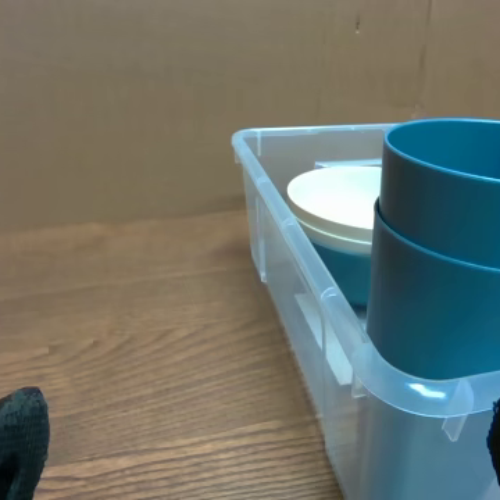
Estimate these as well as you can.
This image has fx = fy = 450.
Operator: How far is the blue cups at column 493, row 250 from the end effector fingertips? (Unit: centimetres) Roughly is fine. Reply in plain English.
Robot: Straight-line range from the fingertips to the blue cups at column 493, row 250: 10cm.
